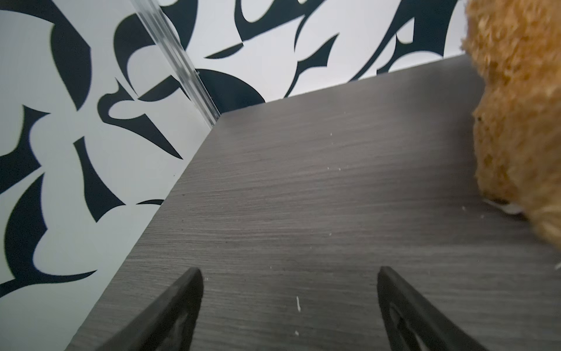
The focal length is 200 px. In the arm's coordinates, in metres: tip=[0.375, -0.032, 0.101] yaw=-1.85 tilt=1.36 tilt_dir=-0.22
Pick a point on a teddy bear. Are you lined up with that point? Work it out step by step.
Teddy bear: at (516, 122)
Going straight down, the gripper lands at: (317, 331)
Gap right in the image ~ 0.155 m
Gap up in the image ~ 0.073 m
Image right, in the arm's axes = (cos(yaw), sin(yaw)) = (cos(-1.85), sin(-1.85)) = (-0.276, -0.961)
Image up, in the arm's axes = (-sin(yaw), cos(yaw)) = (0.961, -0.276)
Move = gap right * image right + gap up * image up = 0.155 * (-0.276, -0.961) + 0.073 * (0.961, -0.276) = (0.027, -0.169) m
Target = tip + move = (0.375, -0.032) + (0.027, -0.169) = (0.402, -0.201) m
Distance to move = sqrt(0.027**2 + (-0.169)**2) = 0.171 m
Lined up (within 0.02 m)? 0.171 >= 0.02, so no
